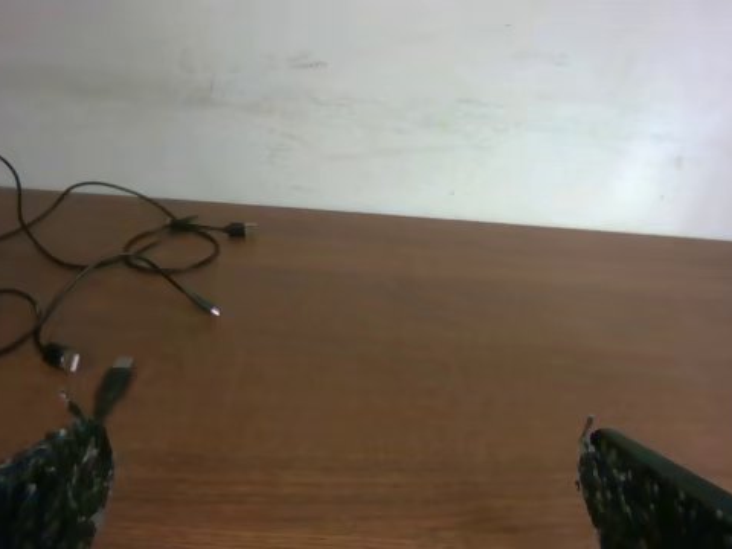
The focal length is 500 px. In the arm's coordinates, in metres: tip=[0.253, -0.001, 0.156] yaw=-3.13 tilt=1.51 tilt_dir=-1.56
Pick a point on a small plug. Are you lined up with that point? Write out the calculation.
Small plug: at (60, 357)
Going straight down, the gripper lands: below the picture
Error right in the picture: about -0.201 m
Error up in the picture: about 0.206 m
Picture right, in the arm's axes = (cos(yaw), sin(yaw)) = (cos(-3.13), sin(-3.13)) = (-1.000, -0.012)
Picture up, in the arm's axes = (-sin(yaw), cos(yaw)) = (0.012, -1.000)
Move = error right * picture right + error up * picture up = -0.201 * (-1.000, -0.012) + 0.206 * (0.012, -1.000) = (0.203, -0.204) m
Target = tip + move = (0.253, -0.001) + (0.203, -0.204) = (0.456, -0.205) m
Length of the move = sqrt(0.203^2 + (-0.204)^2) = 0.288 m
Lined up (within 0.02 m)? 0.288 >= 0.02, so no
